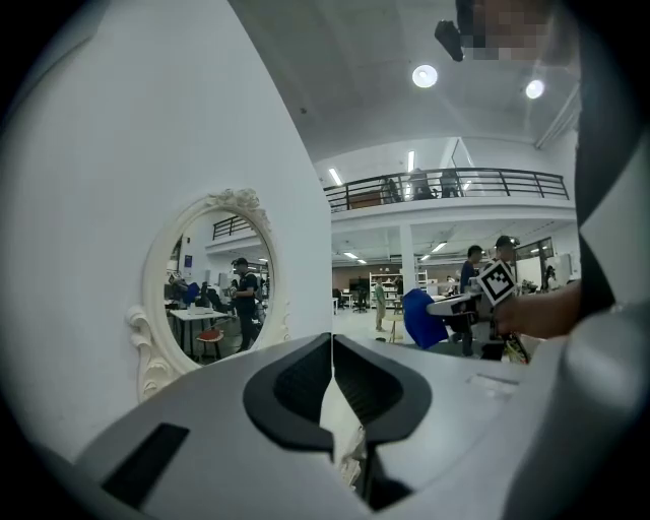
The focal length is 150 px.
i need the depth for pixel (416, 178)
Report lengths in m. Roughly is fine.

3.1 m.

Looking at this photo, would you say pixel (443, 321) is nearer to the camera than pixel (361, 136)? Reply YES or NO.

YES.

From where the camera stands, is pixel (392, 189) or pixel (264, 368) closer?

Pixel (264, 368).

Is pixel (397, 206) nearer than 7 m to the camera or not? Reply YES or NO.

YES.

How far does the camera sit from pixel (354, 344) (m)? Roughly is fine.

0.1 m.

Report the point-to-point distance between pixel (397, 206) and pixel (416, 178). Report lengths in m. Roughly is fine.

1.1 m.

